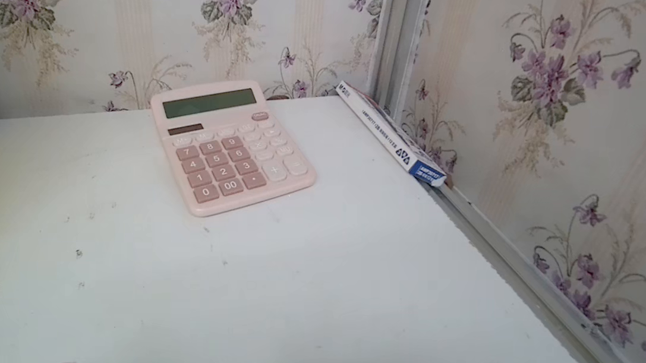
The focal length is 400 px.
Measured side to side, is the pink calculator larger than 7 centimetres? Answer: yes
